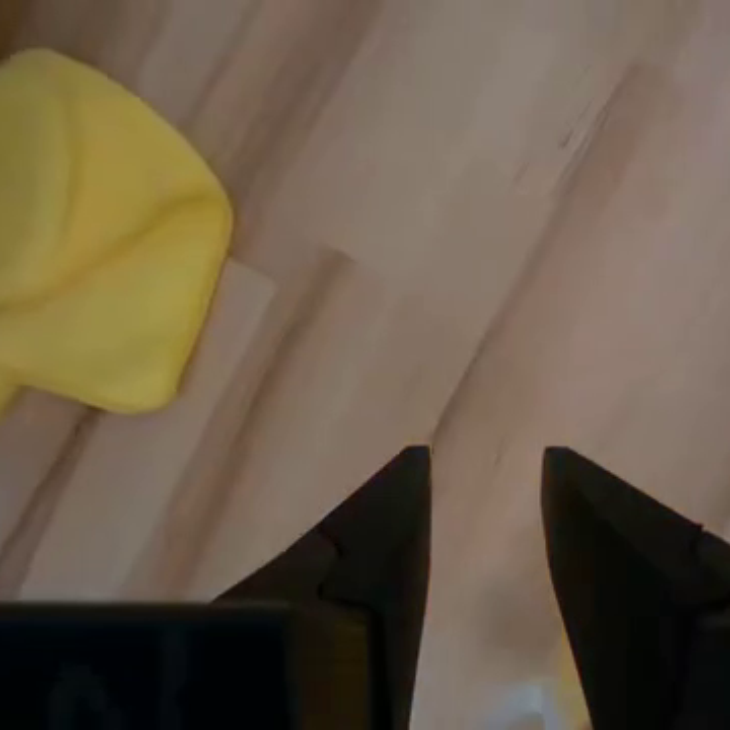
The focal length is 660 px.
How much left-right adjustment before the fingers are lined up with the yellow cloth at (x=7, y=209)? 18.8 cm to the left, approximately.
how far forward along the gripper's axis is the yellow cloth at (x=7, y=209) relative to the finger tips About 17.9 cm, forward only.
